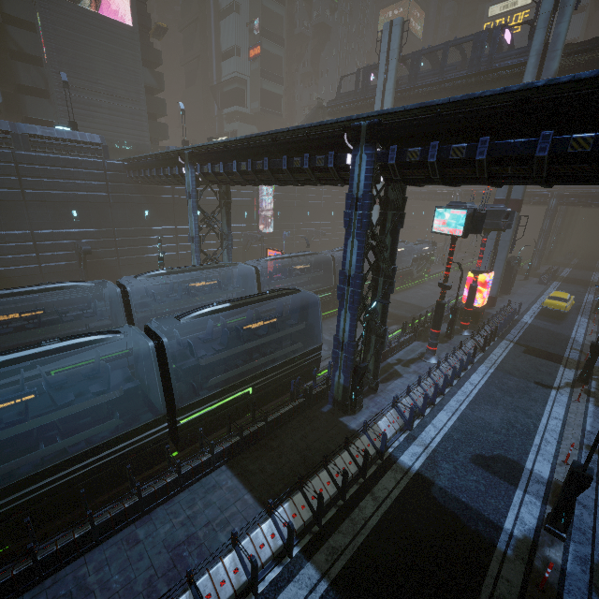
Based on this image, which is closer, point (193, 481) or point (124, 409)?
point (193, 481)

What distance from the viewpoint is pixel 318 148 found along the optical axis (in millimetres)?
11992

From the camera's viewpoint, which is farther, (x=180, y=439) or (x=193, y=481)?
(x=180, y=439)

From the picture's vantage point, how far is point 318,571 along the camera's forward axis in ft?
26.3

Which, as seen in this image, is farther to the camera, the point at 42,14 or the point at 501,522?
the point at 42,14

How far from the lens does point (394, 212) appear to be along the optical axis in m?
13.0

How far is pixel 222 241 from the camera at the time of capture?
2358 cm

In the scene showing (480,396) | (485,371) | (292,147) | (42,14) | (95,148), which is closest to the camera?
(292,147)

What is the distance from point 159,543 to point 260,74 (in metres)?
64.6

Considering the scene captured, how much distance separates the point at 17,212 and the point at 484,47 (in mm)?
42334

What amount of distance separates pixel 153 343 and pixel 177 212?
25731 mm

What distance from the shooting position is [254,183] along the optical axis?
1703 centimetres

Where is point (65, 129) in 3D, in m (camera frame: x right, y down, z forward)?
(-19.86, -14.39, 25.38)

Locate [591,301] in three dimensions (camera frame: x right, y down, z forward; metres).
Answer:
(32.44, 0.26, 33.22)

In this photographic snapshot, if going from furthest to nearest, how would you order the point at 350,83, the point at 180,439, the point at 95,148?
the point at 350,83 > the point at 95,148 > the point at 180,439

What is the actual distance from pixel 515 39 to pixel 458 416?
102248 mm

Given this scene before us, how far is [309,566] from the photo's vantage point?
26.6 ft

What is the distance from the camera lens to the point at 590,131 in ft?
23.1

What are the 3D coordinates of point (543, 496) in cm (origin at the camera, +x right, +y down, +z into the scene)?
(849, 686, 1043)

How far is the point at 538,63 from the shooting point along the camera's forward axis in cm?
2375

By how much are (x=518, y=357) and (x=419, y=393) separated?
10.3 metres

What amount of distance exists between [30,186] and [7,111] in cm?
1596

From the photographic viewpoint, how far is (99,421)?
1090 centimetres
